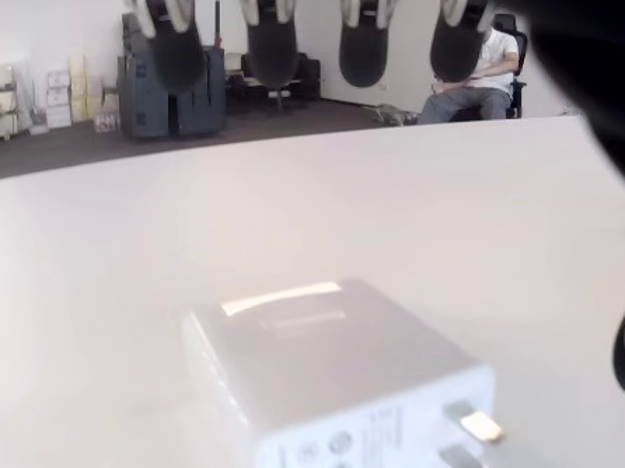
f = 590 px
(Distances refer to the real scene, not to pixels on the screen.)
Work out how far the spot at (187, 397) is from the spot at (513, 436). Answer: roughly 9.7 centimetres
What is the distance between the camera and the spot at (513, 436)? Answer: roughly 14.9 centimetres
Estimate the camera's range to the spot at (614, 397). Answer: roughly 16.2 centimetres
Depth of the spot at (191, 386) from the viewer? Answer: roughly 17.7 centimetres
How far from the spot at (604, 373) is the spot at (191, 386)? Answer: roughly 13.7 centimetres
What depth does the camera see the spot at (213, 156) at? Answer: roughly 48.5 centimetres
